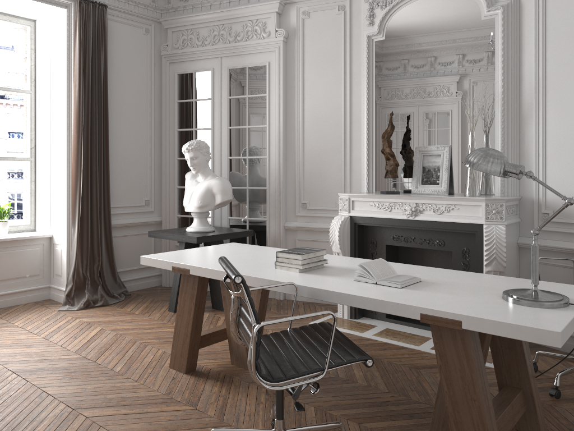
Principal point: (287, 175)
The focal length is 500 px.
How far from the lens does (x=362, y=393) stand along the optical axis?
298 centimetres

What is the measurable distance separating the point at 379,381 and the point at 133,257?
11.3ft

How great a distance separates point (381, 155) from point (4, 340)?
11.8 feet

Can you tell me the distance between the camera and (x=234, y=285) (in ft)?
7.83

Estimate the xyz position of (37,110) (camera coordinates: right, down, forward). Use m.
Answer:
(-2.75, -0.71, 5.45)

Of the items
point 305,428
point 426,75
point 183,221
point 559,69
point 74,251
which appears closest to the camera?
point 305,428

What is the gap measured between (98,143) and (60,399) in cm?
292

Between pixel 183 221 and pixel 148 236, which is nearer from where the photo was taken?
pixel 148 236

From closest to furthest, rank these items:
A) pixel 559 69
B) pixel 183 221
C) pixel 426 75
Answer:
pixel 559 69
pixel 426 75
pixel 183 221

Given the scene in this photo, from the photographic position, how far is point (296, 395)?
205 centimetres

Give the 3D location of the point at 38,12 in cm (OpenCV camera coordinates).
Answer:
(-261, -171, 522)

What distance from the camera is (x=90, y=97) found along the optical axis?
5171 millimetres

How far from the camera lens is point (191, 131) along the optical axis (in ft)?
18.7

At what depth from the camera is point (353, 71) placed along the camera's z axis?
4.97 m

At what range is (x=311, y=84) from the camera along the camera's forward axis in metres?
5.16

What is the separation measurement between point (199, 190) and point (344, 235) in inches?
58.1

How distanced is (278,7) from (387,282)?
3589mm

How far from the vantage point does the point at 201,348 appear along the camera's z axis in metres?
3.40

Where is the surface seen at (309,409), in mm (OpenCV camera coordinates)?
(127, 1311, 2771)

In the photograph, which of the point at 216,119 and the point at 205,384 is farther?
the point at 216,119

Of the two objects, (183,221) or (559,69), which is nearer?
(559,69)

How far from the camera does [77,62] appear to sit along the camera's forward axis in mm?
5036

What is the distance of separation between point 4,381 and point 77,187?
7.28ft
